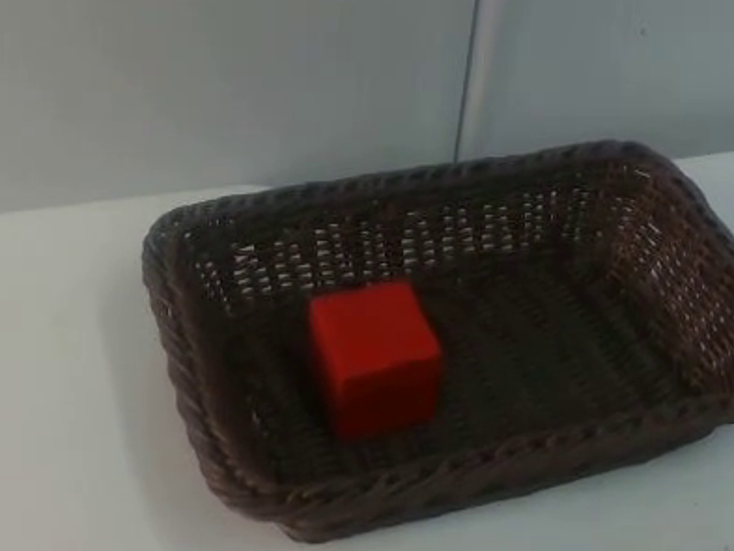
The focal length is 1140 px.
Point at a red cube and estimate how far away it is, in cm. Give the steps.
Location: (376, 350)
Edges: (364, 289), (393, 428)
Size in pixels = sqrt((393 - 364)^2 + (428 - 289)^2) = 142 px
Real size: about 6.8 cm
Depth = focal length * real size / size in pixels = 1140 * 6.8 / 142 = 54.6 cm
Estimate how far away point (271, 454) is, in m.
0.54
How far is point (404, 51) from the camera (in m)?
0.65
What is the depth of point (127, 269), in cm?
63.4
